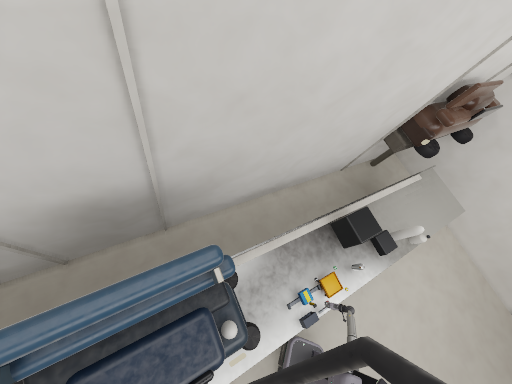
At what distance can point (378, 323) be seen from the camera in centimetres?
298.6

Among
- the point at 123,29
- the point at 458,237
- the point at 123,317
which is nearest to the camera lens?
the point at 123,29

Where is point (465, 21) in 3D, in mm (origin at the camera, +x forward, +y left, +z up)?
(1423, -1406, 1144)

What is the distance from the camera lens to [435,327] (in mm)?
3239

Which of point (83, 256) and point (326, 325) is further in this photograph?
point (326, 325)

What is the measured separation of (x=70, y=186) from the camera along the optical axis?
1.211 m

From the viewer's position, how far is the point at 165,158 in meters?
1.359

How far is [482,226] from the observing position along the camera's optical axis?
3832mm

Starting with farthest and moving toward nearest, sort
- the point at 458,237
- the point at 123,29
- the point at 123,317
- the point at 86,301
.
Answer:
the point at 458,237, the point at 123,317, the point at 86,301, the point at 123,29

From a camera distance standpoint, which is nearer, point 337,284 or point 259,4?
point 259,4

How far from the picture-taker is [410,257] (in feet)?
12.025

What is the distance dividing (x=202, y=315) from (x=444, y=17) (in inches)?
91.94

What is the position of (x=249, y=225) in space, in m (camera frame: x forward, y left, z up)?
(3.010, 0.092, -0.476)

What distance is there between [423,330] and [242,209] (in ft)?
10.632

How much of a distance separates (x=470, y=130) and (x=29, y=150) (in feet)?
17.098

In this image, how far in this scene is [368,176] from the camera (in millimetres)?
4204

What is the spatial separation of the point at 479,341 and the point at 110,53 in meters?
5.619

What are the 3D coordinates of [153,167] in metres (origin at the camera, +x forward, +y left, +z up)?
(1.338, 0.647, 0.155)

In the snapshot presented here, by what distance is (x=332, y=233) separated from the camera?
90.49 inches

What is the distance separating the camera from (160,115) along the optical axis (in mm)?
1032

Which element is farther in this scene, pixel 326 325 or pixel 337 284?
pixel 326 325

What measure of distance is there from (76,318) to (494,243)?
5747mm

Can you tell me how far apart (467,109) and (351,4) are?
2.853 metres
